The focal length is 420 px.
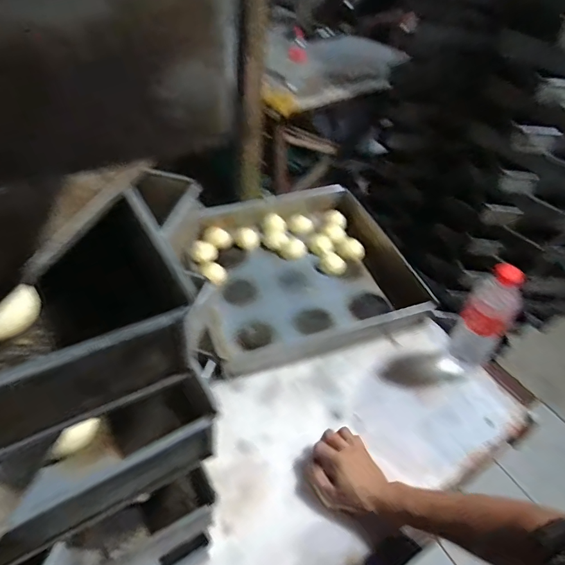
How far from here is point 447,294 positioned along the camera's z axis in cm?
169.5

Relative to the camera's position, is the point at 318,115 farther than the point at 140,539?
Yes

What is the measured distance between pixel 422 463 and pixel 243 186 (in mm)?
1426

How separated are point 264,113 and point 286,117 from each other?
4.04 inches

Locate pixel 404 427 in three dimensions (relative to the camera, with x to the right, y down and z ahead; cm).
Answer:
(19.4, 23.0, 67.0)

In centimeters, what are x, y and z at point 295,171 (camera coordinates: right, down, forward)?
(7.3, -64.8, 244.6)

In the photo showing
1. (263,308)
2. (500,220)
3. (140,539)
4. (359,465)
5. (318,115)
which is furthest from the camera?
(318,115)

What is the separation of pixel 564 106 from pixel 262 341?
1.084 meters

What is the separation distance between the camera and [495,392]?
0.700m

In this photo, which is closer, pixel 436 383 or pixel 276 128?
pixel 436 383

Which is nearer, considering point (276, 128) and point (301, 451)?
point (301, 451)

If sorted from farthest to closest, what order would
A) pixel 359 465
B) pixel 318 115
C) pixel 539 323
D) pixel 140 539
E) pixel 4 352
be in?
pixel 318 115, pixel 539 323, pixel 359 465, pixel 140 539, pixel 4 352

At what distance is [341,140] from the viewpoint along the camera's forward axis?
7.558 ft

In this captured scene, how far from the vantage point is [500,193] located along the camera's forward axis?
53.75 inches

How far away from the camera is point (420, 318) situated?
81.4cm

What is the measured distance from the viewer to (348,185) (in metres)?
2.469

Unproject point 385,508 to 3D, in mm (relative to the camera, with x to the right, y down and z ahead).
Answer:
(131, 287, 534)

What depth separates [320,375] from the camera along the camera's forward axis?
0.718 meters

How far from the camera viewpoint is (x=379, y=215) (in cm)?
216.1

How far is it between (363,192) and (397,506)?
6.805 feet

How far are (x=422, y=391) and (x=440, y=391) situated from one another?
29 mm

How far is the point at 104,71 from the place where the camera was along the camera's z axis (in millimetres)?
117
